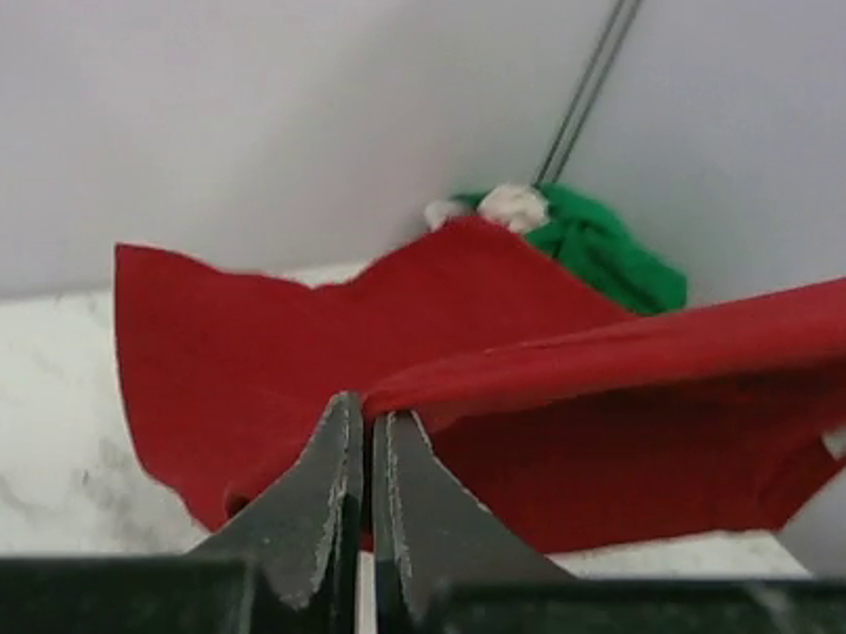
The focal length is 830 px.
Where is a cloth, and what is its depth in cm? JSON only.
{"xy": [580, 231], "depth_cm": 96.1}
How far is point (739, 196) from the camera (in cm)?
102.3
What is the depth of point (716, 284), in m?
1.06
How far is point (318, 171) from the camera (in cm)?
103.1
